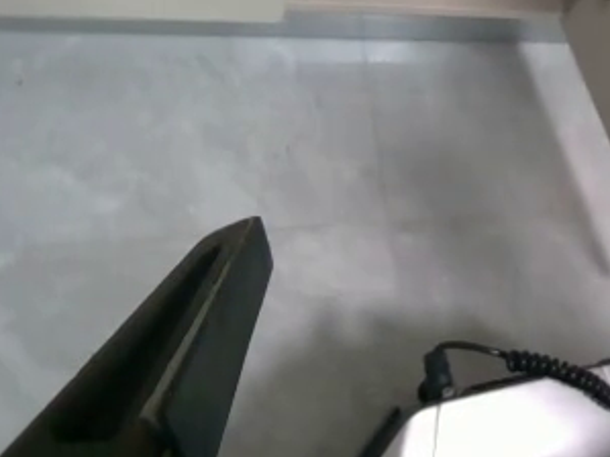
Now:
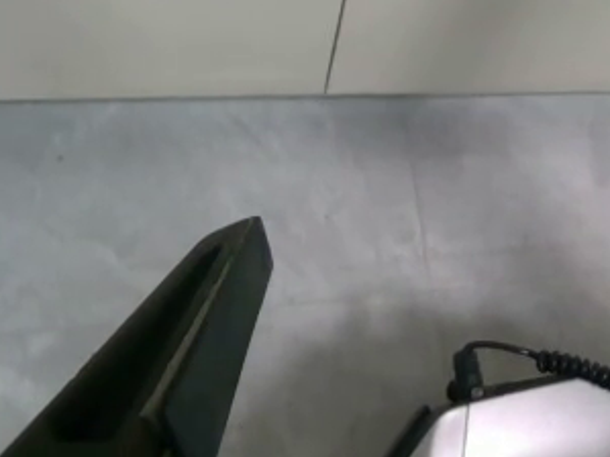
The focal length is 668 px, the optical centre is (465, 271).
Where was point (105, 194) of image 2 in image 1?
[64, 120]
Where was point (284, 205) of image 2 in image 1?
[245, 138]
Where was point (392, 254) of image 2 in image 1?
[352, 187]
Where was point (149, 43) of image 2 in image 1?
out of view
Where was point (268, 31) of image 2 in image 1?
out of view
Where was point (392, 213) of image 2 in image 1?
[352, 148]
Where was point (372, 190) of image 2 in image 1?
[332, 126]
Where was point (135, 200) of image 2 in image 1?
[95, 127]
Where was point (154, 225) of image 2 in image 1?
[114, 152]
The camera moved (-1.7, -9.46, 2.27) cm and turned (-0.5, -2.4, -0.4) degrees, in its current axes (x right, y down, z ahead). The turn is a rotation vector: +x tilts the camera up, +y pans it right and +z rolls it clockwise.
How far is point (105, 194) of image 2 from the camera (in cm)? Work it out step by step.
Match in image 1: (64, 120)
Lens distortion: small
Without the rotation = (64, 120) rotated by (0.5, 2.4, 0.4) degrees = (101, 115)
Disparity in y = 115 - 194 = -79 px
Pixels from centre = 115 - 271 = -156 px
Depth = (focal length * move down - pixels from centre * move ahead) / disparity = (668 * (-9.46) - (-156) * 2.27) / (-79) = (-6319.28 - (-354.12)) / (-79) = -5965.16 / (-79) = 75.5 cm
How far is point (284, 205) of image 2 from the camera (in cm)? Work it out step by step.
Match in image 1: (245, 138)
Lens distortion: small
Without the rotation = (245, 138) rotated by (0.5, 2.4, 0.4) degrees = (276, 132)
Disparity in y = 132 - 205 = -73 px
Pixels from centre = 132 - 271 = -139 px
Depth = (focal length * move down - pixels from centre * move ahead) / disparity = (668 * (-9.46) - (-139) * 2.27) / (-73) = (-6319.28 - (-315.53)) / (-73) = -6003.75 / (-73) = 82.2 cm
